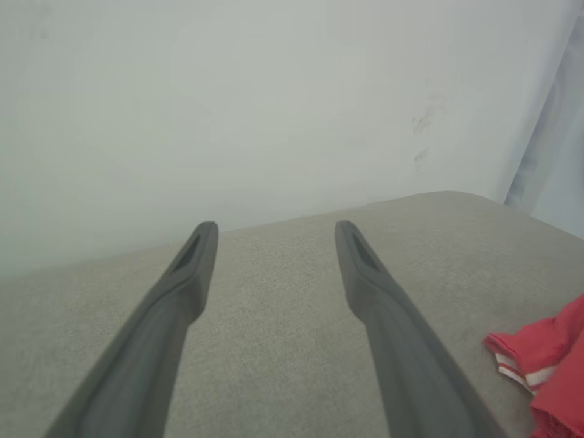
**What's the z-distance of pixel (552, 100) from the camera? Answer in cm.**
84.1 cm.

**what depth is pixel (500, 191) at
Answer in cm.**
101.0 cm.

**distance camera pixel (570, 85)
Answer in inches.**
30.7 in.

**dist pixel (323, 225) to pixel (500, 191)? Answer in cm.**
87.3 cm.

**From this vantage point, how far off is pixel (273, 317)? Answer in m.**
0.283 m.

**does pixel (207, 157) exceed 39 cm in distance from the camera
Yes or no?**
Yes.

